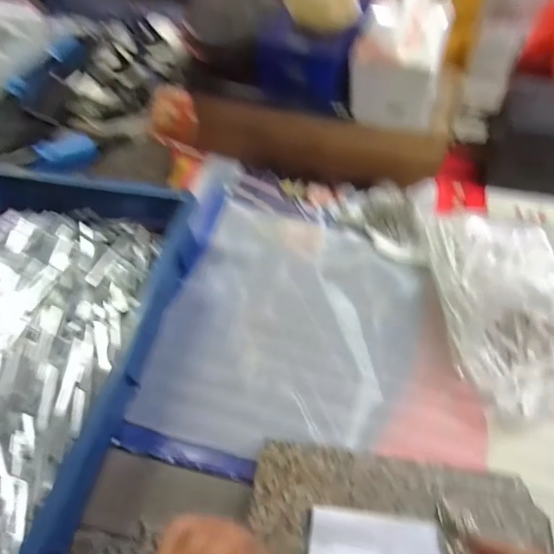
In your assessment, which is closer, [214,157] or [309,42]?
[309,42]

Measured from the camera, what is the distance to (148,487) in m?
0.373

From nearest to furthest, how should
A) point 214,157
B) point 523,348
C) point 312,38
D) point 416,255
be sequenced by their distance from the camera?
point 523,348
point 312,38
point 416,255
point 214,157

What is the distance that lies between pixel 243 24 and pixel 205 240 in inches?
10.77

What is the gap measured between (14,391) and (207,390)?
0.182m

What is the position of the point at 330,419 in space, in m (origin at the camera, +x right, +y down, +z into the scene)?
(0.054, 0.143, 0.399)

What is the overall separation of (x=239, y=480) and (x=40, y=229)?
39.6 cm

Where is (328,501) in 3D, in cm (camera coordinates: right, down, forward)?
(4.3, 18.8, 32.8)

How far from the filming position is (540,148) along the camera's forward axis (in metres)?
0.656

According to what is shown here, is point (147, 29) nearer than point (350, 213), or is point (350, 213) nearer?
point (350, 213)

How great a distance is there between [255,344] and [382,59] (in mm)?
332

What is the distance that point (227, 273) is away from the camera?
0.508 metres

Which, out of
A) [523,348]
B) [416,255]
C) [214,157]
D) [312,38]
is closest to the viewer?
[523,348]

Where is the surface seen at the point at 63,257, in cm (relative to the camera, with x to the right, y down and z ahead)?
(-24.9, -2.0, 50.1)

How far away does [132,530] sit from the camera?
35.6 centimetres

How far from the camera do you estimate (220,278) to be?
1.646 ft

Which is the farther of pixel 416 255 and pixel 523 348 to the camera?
pixel 416 255

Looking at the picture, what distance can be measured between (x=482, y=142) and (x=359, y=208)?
0.726 feet

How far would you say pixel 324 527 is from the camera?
31.1 cm

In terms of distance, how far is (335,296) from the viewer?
48.6 cm

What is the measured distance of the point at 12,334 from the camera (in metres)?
0.435

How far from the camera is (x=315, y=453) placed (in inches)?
13.87

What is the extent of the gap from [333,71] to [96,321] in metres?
0.368
